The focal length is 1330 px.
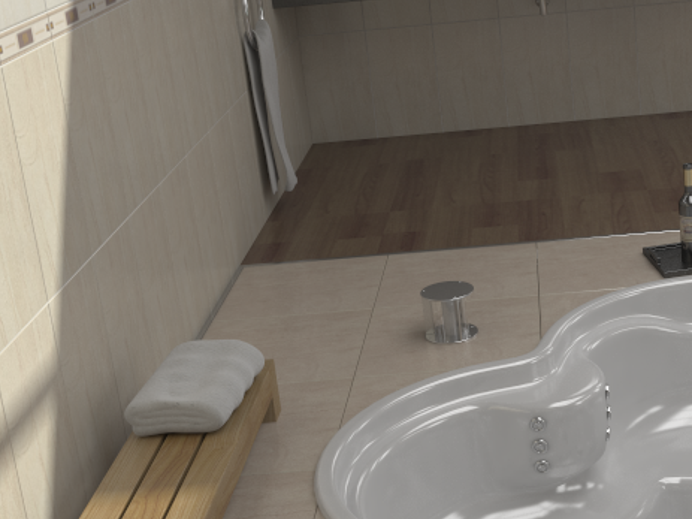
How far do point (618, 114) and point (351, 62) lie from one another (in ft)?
4.05

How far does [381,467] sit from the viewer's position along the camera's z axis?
321cm

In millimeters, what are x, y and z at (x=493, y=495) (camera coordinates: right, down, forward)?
(387, 615, 3470)

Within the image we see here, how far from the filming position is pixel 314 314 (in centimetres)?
403

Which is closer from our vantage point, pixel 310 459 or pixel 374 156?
pixel 310 459

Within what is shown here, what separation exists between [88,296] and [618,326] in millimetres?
1508

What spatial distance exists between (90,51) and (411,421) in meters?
1.20

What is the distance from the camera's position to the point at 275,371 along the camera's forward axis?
144 inches

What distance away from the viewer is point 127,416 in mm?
3021

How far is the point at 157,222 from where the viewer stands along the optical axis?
3.68 meters

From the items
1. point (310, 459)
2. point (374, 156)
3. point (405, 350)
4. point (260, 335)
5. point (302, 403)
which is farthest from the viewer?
point (374, 156)

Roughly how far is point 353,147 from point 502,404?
109 inches

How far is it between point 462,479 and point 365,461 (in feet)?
1.19

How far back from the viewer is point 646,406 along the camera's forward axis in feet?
12.6

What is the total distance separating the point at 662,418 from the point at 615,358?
261 millimetres

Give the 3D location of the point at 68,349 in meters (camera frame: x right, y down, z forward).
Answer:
(-0.59, 0.19, 2.96)

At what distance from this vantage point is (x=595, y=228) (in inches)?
176

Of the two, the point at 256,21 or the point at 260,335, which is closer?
the point at 260,335

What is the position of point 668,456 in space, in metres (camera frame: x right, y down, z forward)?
(0.91, 0.56, 3.70)

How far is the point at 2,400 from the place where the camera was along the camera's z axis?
2.61 metres

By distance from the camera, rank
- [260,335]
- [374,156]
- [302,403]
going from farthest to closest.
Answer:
[374,156], [260,335], [302,403]

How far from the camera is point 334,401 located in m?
3.42

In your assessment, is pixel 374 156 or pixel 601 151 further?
pixel 374 156
